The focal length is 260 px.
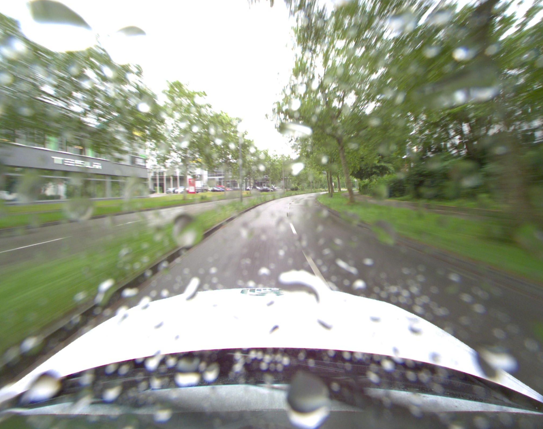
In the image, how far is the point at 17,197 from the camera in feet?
247

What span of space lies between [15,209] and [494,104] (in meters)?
26.2

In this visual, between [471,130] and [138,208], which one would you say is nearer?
[138,208]

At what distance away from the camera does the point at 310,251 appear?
692 centimetres

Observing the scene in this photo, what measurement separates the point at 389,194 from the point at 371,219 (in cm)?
2271

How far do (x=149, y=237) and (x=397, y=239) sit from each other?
23.5 ft

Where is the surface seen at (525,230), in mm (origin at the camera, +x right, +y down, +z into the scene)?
(5602, 325, 6129)

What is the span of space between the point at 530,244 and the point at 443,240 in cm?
154

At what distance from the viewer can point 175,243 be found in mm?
6435

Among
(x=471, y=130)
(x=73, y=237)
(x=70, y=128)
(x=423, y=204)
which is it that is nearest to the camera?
(x=73, y=237)

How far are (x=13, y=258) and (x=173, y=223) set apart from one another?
428 centimetres

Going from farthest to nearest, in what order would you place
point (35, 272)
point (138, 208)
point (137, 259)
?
point (138, 208)
point (137, 259)
point (35, 272)

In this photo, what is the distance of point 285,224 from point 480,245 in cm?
705

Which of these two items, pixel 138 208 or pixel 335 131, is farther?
pixel 335 131

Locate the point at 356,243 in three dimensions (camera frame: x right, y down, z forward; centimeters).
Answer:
(246, 80, 786)

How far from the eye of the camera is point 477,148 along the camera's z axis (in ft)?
84.0

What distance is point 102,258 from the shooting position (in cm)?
404

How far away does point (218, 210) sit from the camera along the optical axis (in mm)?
14717

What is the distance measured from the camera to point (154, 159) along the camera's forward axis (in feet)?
108

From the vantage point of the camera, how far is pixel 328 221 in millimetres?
13187

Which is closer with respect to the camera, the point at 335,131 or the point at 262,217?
the point at 262,217

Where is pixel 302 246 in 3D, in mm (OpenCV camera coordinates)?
(824, 851, 7378)

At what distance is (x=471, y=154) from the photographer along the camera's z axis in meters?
26.9
